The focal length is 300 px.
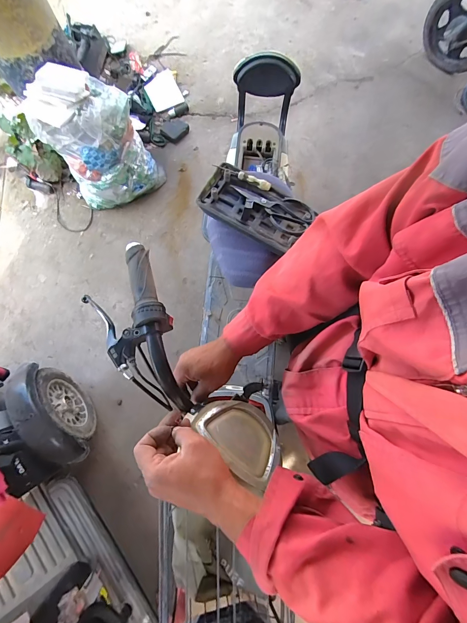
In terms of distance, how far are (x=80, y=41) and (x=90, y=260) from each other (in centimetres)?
86.2

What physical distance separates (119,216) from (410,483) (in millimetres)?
1359

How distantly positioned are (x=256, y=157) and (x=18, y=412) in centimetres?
106.6

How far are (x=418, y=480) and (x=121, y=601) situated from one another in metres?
1.148

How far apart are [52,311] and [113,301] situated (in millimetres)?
277

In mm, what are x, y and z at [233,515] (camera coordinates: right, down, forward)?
(-1, 207, 315)

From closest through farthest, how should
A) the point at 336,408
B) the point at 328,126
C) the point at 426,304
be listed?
1. the point at 426,304
2. the point at 336,408
3. the point at 328,126

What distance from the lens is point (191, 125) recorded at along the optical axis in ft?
4.231

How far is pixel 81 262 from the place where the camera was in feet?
4.328

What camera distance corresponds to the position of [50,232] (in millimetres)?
1288

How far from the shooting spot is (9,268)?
1259 mm

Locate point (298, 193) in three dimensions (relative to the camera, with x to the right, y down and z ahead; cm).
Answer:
(29.6, -54.3, 134.7)

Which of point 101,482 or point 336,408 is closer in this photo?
point 336,408

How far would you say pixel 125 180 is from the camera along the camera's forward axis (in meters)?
1.191

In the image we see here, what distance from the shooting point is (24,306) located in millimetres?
1260

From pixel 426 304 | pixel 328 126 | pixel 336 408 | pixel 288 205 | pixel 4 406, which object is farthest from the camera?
pixel 328 126

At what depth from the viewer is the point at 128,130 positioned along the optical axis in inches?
42.32

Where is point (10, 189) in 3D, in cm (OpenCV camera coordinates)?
(-100.1, -54.9, 128.7)

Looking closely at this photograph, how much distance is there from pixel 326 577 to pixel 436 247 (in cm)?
30.5

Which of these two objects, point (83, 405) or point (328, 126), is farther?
point (328, 126)

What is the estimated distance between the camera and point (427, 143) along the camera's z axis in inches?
49.16

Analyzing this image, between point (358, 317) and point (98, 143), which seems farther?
point (98, 143)

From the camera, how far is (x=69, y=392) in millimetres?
1129
